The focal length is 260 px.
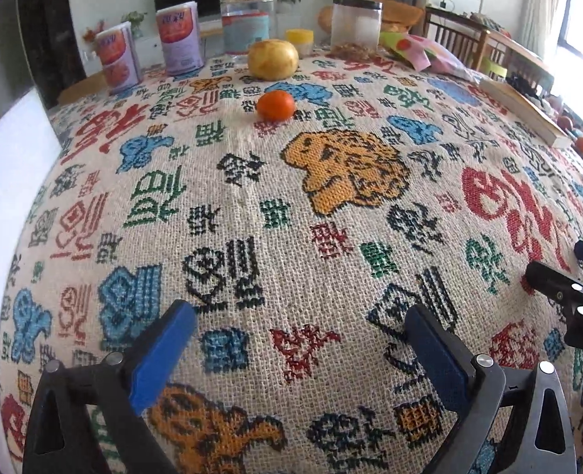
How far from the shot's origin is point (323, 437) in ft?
0.265

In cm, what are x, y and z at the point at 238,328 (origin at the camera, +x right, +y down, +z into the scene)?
(-2.4, 4.1, 10.9)

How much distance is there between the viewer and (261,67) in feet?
0.831

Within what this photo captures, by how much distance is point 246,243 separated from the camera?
0.136 meters

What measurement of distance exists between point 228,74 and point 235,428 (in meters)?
0.378

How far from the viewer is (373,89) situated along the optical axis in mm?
270

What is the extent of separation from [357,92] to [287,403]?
11.98 inches

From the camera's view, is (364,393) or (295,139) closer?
(364,393)

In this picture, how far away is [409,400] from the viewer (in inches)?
3.43

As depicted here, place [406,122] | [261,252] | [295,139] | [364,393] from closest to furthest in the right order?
[364,393] → [261,252] → [295,139] → [406,122]

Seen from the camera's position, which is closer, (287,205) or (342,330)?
(342,330)

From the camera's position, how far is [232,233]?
0.140 m

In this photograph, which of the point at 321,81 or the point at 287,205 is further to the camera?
the point at 321,81

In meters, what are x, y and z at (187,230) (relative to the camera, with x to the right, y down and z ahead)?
(-0.061, -0.004, 0.142)

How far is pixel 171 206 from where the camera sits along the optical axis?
154 mm

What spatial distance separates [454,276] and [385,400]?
0.257 ft

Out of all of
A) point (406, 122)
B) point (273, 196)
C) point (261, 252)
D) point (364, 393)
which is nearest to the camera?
point (364, 393)

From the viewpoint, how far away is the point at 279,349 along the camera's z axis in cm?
10.4

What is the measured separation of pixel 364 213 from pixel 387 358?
0.084 metres

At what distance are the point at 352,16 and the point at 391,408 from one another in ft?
1.564

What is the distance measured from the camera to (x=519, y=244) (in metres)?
0.134

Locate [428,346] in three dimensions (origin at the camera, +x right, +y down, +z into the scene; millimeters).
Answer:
(53, 43, 83)

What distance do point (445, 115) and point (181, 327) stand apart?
0.326m
